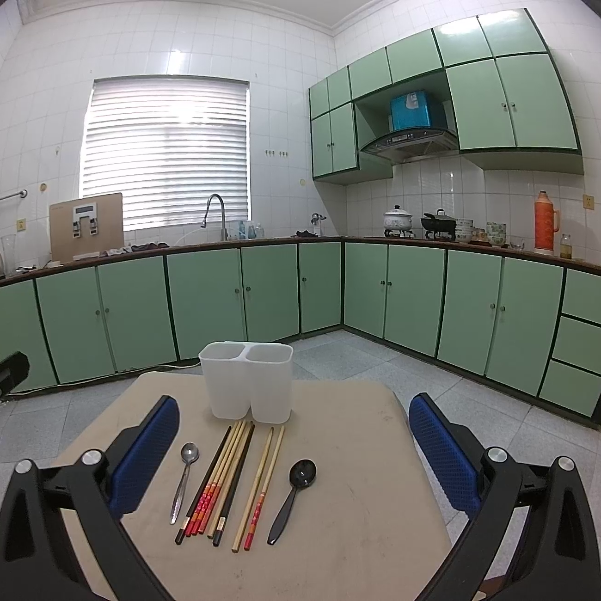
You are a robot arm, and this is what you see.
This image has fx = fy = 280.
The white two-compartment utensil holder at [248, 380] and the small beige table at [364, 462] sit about 21.9cm from each other.
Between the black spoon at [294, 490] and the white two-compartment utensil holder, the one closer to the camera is the black spoon.
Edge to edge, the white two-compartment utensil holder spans 14.4cm.
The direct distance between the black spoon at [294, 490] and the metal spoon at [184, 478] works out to 15.1cm.
